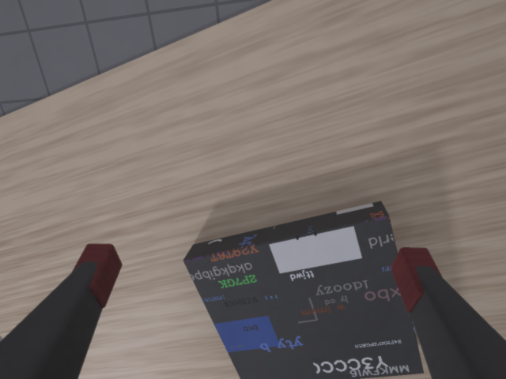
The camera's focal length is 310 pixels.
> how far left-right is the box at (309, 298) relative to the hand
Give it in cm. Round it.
Probably 4 cm to the right.
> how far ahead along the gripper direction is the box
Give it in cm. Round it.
Approx. 5 cm.
